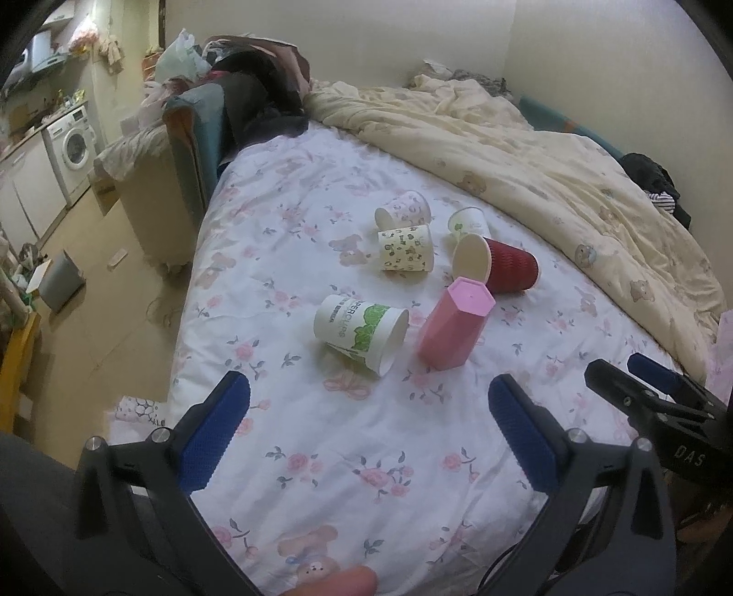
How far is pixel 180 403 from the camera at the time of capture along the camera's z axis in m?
0.218

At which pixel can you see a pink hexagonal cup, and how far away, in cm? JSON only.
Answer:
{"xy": [451, 326], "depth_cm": 26.4}

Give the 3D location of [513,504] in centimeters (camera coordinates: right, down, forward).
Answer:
(14.0, 20.3, 18.8)

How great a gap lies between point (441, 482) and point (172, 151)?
0.657m

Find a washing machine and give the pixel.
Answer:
[69, 147]

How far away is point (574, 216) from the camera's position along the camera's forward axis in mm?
470

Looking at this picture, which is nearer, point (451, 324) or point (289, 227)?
point (451, 324)

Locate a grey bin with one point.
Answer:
(60, 280)

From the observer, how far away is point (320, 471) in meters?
0.209

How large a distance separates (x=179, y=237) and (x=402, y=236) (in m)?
0.776

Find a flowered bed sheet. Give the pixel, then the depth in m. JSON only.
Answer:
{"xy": [348, 440], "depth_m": 0.236}

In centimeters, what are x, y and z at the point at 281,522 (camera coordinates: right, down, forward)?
(-7.1, 18.7, 16.6)

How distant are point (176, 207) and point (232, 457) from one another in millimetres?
757

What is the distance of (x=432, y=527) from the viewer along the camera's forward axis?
7.01 inches

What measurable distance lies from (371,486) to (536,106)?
5.613 feet

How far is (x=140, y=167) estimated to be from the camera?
20.36 inches

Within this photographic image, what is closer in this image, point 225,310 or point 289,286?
point 225,310

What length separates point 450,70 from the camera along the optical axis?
1214 millimetres

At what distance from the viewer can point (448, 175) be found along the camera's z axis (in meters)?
0.583

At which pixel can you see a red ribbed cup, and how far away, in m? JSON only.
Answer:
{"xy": [502, 268], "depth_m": 0.340}

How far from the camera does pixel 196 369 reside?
24.3 cm

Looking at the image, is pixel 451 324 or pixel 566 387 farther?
pixel 566 387

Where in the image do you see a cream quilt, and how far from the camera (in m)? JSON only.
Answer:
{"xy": [527, 151], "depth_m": 0.733}
